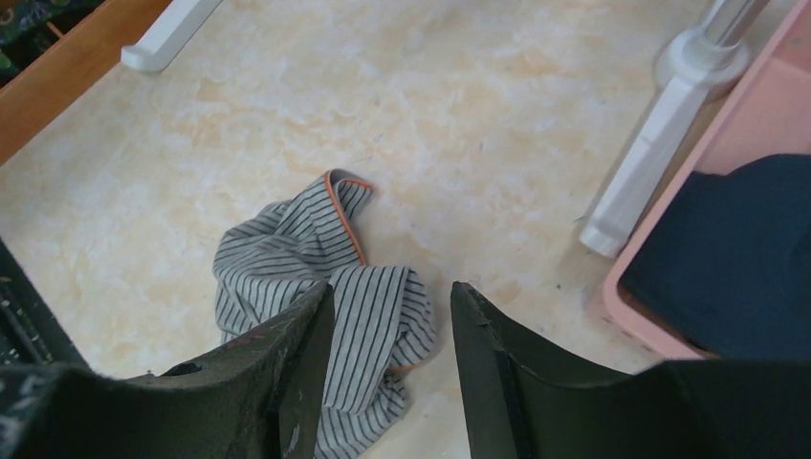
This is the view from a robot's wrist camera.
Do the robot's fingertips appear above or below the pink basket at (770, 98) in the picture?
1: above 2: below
2
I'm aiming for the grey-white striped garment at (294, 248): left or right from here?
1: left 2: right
1
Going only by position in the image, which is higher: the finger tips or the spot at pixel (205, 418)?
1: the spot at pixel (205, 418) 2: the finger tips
2
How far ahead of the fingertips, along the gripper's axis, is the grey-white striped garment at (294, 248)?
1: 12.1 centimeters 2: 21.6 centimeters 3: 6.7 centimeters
1
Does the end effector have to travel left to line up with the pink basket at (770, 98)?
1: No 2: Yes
1
